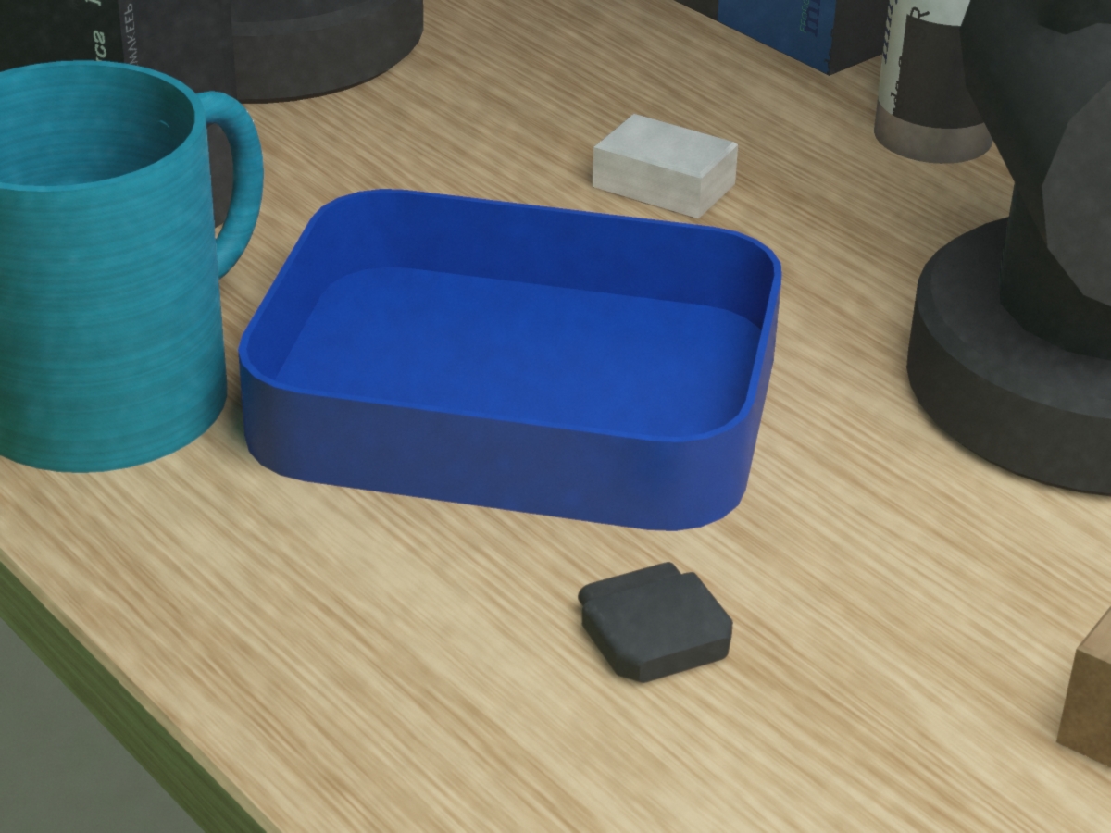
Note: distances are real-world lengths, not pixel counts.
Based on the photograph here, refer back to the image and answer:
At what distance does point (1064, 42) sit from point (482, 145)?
11.00 inches

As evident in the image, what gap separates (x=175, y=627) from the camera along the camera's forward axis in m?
0.60

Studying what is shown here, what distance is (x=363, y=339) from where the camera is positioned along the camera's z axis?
2.336ft

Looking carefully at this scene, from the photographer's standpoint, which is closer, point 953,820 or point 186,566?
point 953,820

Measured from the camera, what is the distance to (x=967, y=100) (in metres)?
0.81

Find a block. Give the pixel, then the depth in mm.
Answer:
(665,166), 780 mm

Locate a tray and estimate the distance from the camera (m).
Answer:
(515, 352), 0.708 m

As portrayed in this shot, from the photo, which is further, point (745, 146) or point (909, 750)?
point (745, 146)

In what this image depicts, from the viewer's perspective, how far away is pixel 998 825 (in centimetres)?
54.4

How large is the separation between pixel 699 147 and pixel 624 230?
82 millimetres

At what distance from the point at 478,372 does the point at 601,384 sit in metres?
0.04

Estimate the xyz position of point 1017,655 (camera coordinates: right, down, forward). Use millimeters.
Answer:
(127, 66, 596)

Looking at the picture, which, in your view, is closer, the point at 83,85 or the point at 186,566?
the point at 186,566

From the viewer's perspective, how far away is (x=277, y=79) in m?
0.84

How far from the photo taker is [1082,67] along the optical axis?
0.59 meters

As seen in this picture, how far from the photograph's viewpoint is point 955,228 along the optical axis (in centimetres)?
78.5

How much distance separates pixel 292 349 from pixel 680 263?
13.3cm

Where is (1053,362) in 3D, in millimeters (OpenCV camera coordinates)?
(150, -16, 652)

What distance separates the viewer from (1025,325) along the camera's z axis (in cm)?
66.5
